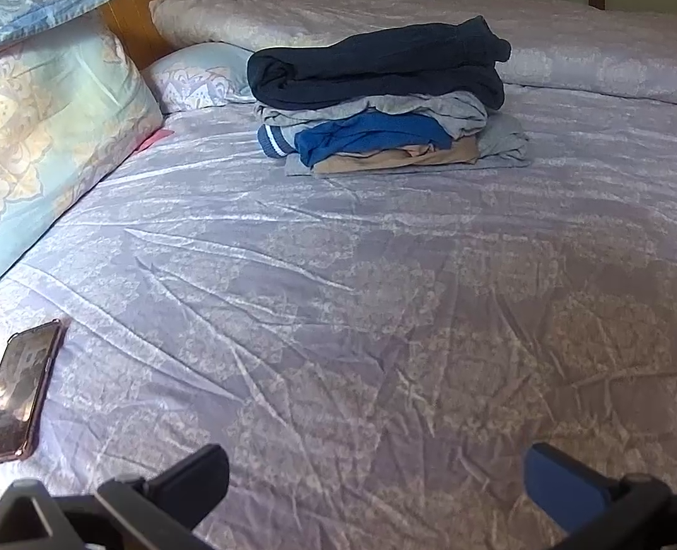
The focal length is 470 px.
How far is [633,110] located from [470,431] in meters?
0.752

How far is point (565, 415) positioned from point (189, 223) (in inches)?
18.05

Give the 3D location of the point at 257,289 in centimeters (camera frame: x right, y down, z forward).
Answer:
(-7.3, 1.2, 42.1)

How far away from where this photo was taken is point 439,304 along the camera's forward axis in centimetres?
37.0

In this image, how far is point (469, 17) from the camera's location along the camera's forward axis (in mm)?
1085

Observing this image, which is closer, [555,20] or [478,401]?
[478,401]

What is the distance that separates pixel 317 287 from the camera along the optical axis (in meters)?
0.411

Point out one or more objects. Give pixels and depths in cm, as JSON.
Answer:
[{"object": "rolled quilt", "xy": [623, 52], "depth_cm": 74.7}, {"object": "phone", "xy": [17, 395], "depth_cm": 34.7}]

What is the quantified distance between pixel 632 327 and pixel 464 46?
14.69 inches

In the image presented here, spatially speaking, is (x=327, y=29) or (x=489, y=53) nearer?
(x=489, y=53)

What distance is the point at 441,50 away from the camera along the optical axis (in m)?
0.494

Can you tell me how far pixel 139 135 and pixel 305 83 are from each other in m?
0.451

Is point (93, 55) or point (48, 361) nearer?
point (48, 361)

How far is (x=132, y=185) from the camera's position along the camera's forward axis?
69.8 centimetres

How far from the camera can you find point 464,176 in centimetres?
54.0

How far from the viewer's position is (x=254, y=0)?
48.82 inches

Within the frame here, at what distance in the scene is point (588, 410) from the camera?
26.3 cm

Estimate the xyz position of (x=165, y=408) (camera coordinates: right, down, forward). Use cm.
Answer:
(-12.9, 9.4, 32.1)
